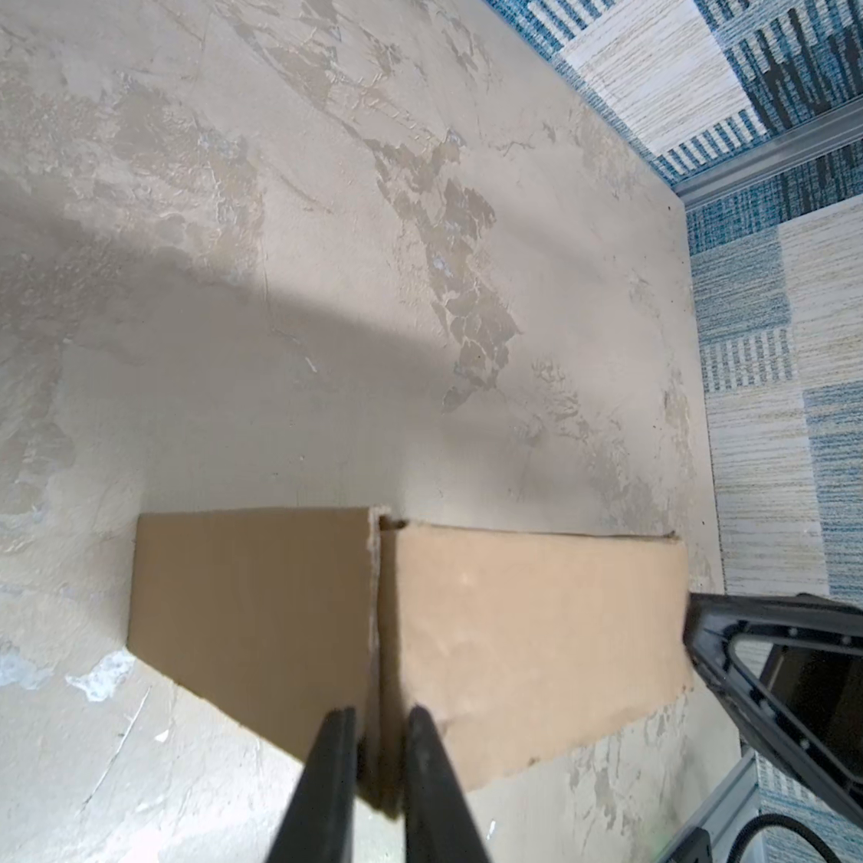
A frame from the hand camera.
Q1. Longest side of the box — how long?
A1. 20.5 centimetres

